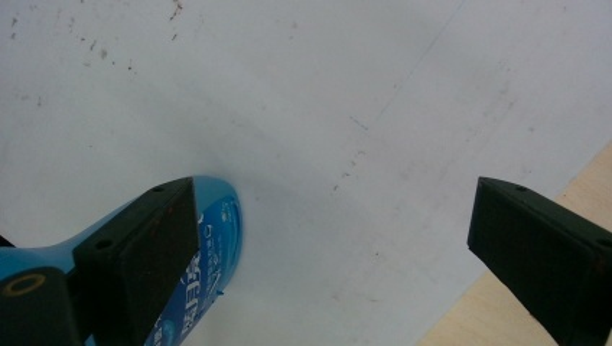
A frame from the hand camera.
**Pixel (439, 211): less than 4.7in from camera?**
No.

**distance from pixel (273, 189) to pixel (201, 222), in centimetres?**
I'd say 7cm.

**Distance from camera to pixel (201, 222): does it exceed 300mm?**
No.

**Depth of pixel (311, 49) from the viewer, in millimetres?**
Pixel (311, 49) sits about 208mm away.

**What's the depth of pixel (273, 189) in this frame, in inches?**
Depth: 9in.

